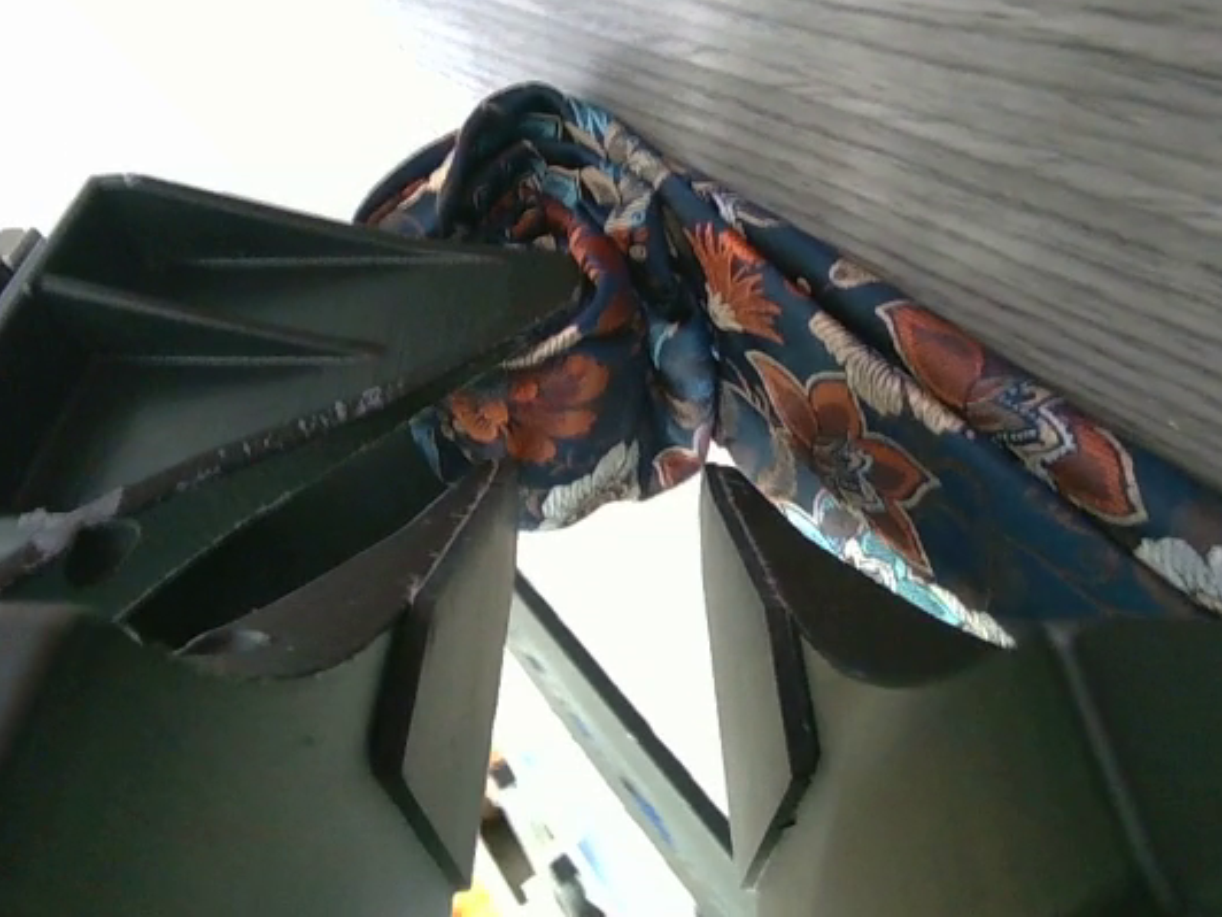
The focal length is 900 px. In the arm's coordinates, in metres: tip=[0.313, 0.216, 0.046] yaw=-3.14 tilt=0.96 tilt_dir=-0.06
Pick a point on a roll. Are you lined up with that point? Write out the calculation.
Roll: pixel (573, 421)
Going straight down, the gripper lands at: (697, 420)
Gap right in the picture ≈ -0.008 m
Gap up in the picture ≈ 0.005 m
Picture right, in the arm's axes = (cos(yaw), sin(yaw)) = (cos(-3.14), sin(-3.14)) = (-1.000, -0.002)
Picture up, in the arm's axes = (-sin(yaw), cos(yaw)) = (0.002, -1.000)
Move = gap right × picture right + gap up × picture up = -0.008 × (-1.000, -0.002) + 0.005 × (0.002, -1.000) = (0.008, -0.005) m
New position = tip + move = (0.313, 0.216) + (0.008, -0.005) = (0.321, 0.211) m
Length of the move = √(0.008² + (-0.005)²) = 0.009 m
Lined up (within 0.02 m)? 0.009 < 0.02, so yes
